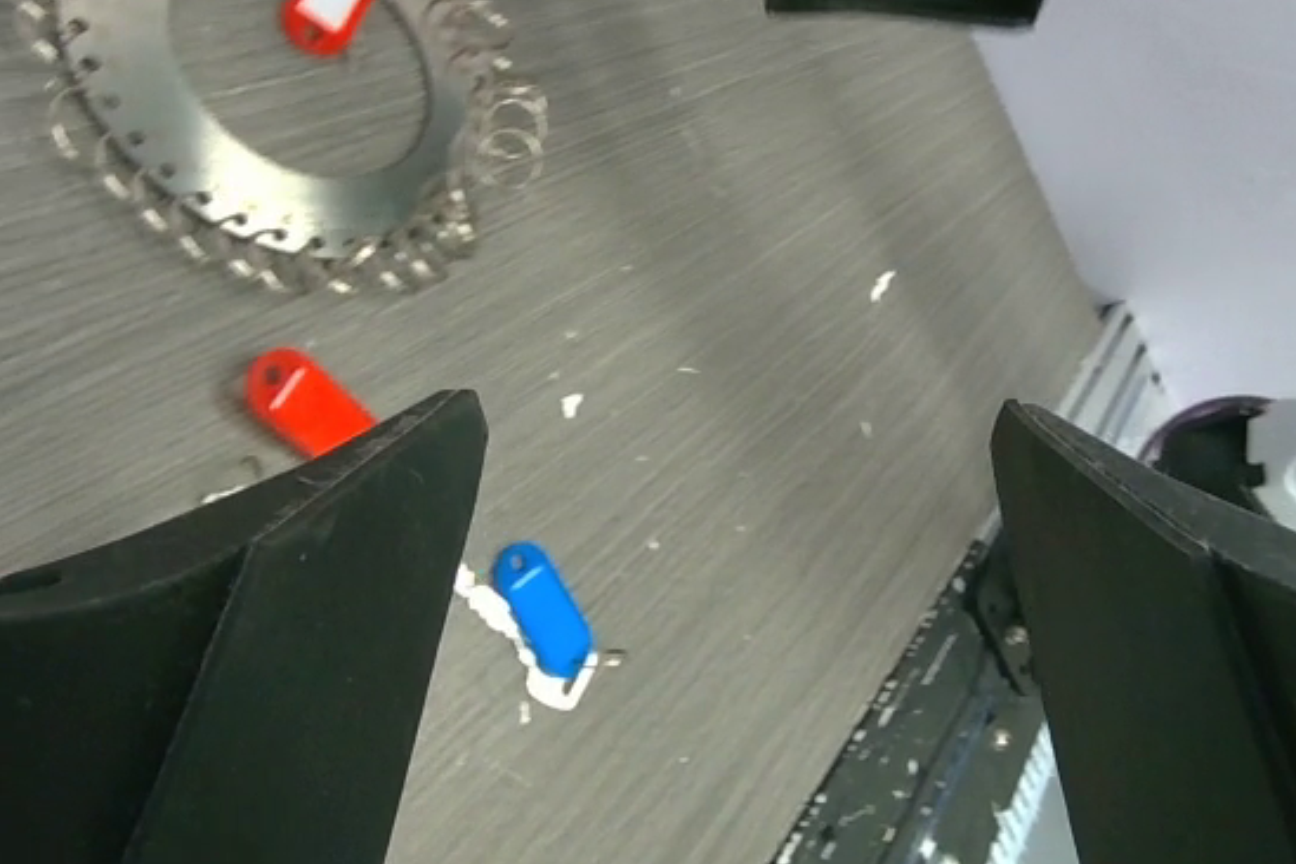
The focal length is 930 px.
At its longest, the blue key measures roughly 4.8 cm.
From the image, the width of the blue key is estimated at 1.9 cm.
